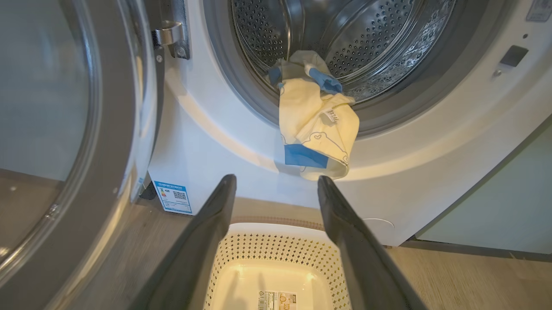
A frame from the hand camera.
the washing machine door @ column 112, row 129 vs the clothes @ column 313, row 124, which is further away
Answer: clothes
How far away does pixel column 136, row 270 sit from the point where this was shot? In cm, please. Digits only.
Answer: 43
For my depth test, please say which of pixel column 302, row 27 and pixel column 295, row 205 is the farther object.
Answer: pixel column 302, row 27
Depth reading at pixel column 277, row 212? In cm, please. Digits only.
Answer: 45
Estimate the camera's range to pixel column 470, row 230. In cm, please. Digits only.
Answer: 44
Judge whether pixel column 386, row 16 lies more than 66 centimetres away from the camera. Answer yes or no.
Answer: No.
Could you tell me how far apart the clothes @ column 313, row 124 and the washing machine door @ column 112, row 129 really are? In cm, please. Digits only.
Answer: 22
Check whether the distance from the camera to pixel column 367, row 23 is below 110 centimetres. Answer yes or no.
Answer: Yes.
